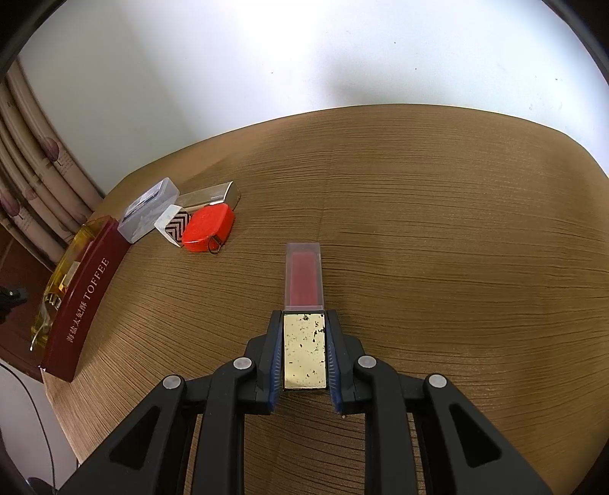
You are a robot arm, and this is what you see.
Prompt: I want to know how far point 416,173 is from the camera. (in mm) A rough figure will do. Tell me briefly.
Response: I'd say 171 millimeters.

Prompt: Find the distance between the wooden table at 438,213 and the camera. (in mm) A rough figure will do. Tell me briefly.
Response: It's roughly 142 millimeters from the lens.

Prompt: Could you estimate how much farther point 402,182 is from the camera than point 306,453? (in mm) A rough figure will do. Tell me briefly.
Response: My estimate is 85 millimeters.

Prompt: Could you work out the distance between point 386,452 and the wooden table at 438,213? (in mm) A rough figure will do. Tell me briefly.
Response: That's roughly 149 millimeters.

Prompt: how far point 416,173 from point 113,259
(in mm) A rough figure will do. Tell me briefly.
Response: About 360 millimeters apart.

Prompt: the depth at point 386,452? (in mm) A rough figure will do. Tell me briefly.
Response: Its depth is about 39 millimeters.

